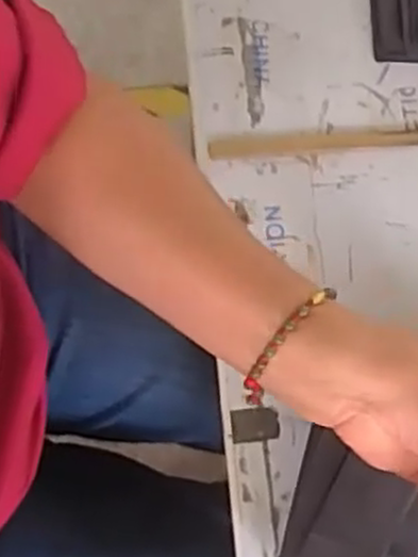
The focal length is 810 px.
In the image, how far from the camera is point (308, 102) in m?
0.589

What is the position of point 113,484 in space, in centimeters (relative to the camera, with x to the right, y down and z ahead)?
(-7.3, 15.7, 63.2)

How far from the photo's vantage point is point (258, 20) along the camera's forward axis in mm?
604

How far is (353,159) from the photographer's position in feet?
1.904

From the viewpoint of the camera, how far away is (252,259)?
1.243 feet

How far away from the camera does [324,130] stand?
58.5cm

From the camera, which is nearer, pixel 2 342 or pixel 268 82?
pixel 2 342

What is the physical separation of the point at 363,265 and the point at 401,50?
16.4 centimetres

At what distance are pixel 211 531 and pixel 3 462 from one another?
0.178 meters

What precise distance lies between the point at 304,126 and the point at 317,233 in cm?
8.0

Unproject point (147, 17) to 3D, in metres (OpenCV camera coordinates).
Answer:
(-0.110, -0.469, 1.442)

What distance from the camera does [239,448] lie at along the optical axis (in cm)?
54.9

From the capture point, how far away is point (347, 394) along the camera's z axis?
366mm

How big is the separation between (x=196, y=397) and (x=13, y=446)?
0.151 metres

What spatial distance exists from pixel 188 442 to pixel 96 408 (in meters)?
0.078

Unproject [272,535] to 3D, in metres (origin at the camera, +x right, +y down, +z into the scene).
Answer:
(0.042, 0.168, 0.537)

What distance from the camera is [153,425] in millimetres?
634

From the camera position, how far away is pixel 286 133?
0.582m

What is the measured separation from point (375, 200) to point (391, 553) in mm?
240

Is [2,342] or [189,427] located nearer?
[2,342]
